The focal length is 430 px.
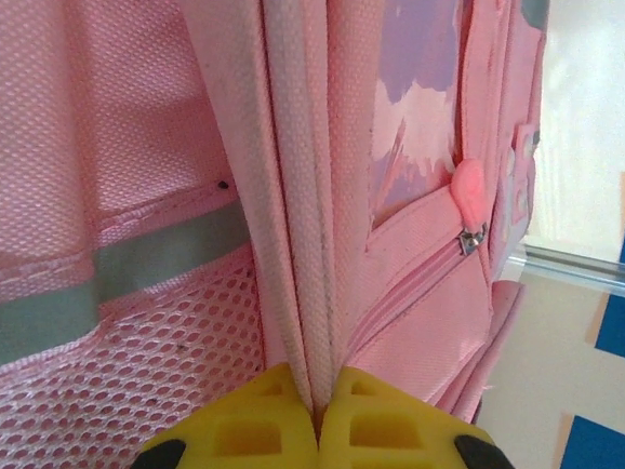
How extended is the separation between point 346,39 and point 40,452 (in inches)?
3.71

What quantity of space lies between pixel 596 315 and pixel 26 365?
2.684 ft

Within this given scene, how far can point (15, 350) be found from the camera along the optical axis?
0.244ft

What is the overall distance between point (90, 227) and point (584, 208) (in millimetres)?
668

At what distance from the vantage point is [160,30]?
79mm

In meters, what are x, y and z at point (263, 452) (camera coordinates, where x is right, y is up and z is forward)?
(-0.008, -0.036, 0.069)

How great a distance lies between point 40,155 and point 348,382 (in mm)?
68

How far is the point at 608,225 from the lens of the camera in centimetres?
60.7

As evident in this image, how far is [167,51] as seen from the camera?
0.264 ft

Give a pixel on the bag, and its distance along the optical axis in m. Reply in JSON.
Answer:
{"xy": [129, 137], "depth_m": 0.083}

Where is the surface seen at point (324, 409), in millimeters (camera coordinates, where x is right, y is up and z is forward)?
(2, -30, 73)

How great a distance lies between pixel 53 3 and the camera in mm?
67

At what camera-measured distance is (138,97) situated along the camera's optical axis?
8.1cm

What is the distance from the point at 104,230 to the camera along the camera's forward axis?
3.29 inches

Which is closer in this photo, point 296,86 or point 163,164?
point 296,86

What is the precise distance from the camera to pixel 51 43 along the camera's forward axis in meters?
0.07

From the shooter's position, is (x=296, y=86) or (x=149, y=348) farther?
(x=149, y=348)

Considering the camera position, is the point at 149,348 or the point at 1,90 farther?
the point at 149,348
